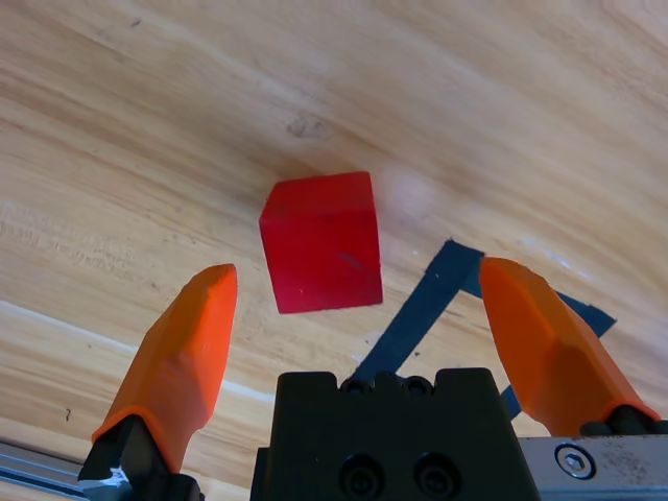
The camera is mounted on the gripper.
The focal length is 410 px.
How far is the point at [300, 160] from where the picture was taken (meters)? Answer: approximately 0.169 meters
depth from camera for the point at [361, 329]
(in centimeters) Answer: approximately 21.1 centimeters
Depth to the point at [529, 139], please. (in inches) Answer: approximately 6.4 inches
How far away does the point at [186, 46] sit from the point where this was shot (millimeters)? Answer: approximately 149 millimeters
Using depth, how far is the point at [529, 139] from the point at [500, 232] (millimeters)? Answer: approximately 42 millimeters
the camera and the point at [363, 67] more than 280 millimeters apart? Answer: no
